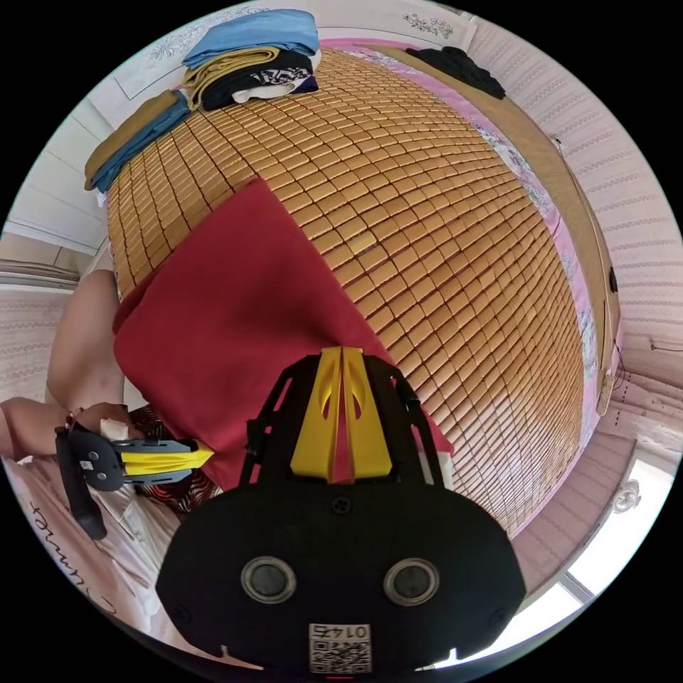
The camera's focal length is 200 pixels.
Comparing the spot at (432,281) and the spot at (509,399), the smaller distance from the camera belongs to the spot at (432,281).
Seen from the camera, of the spot at (468,382) and the spot at (492,496) the further one is the spot at (492,496).
The distance from the camera to the spot at (220,467) is 22.2 cm.
Of the spot at (501,221) and the spot at (499,446), the one with the larger depth is the spot at (499,446).
